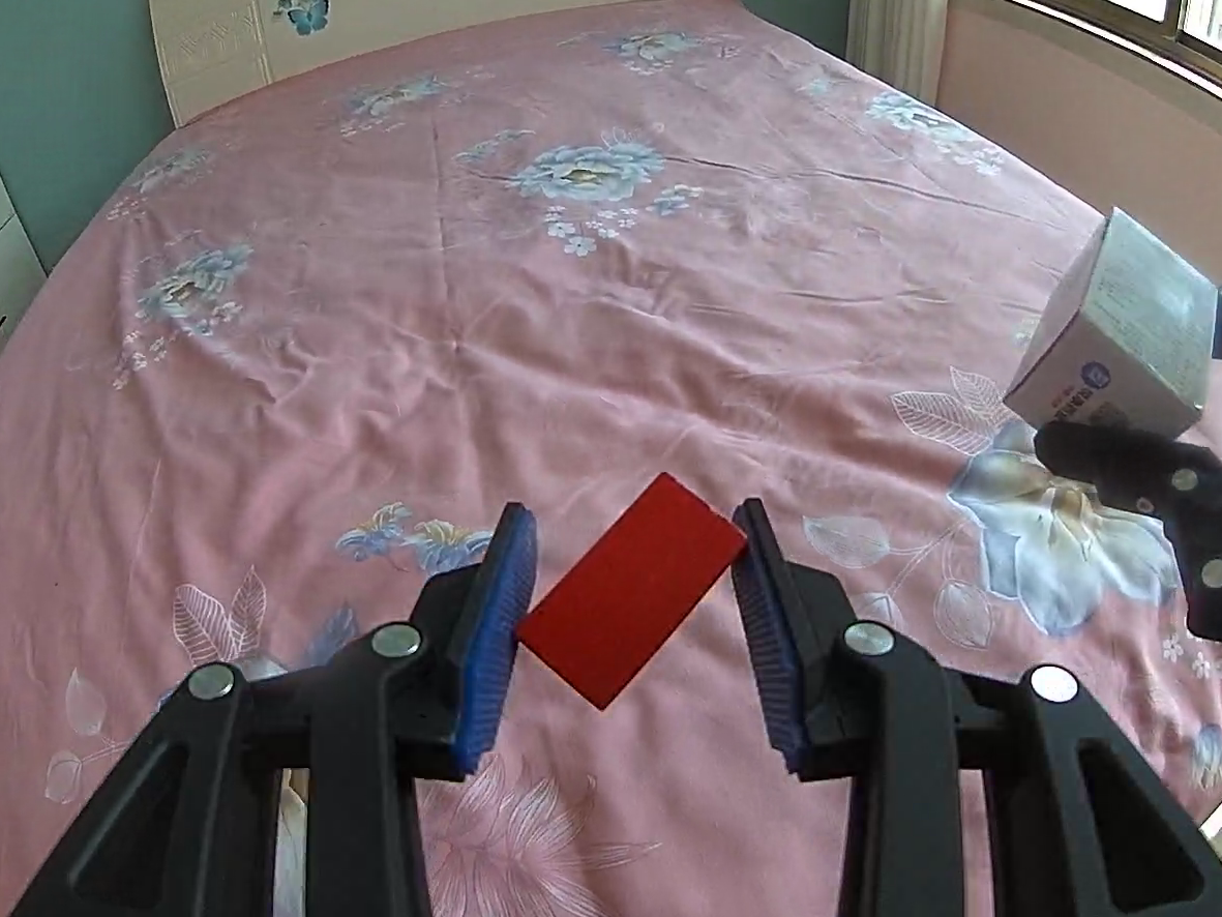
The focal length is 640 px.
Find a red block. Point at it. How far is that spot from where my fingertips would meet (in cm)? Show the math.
Where the fingertips would meet: pixel (637, 530), depth ≈ 13.1 cm
Red block: pixel (611, 614), depth ≈ 9.6 cm
Forward = object depth - fingertip depth = 9.6 - 13.1 = -3.5 cm
Right of the fingertips ≈ -0.4 cm
Down from the fingertips ≈ 0.5 cm
Total distance = sqrt(forward^2 + right^2 + down^2) = sqrt((-3.5)^2 + (-0.4)^2 + 0.5^2) = 3.6 cm
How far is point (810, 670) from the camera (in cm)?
7.4
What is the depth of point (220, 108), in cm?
148.6
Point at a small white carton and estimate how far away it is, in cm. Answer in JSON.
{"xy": [1123, 343], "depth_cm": 11.4}
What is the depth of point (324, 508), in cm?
45.1
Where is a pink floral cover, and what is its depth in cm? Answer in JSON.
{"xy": [547, 263], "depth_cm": 68.5}
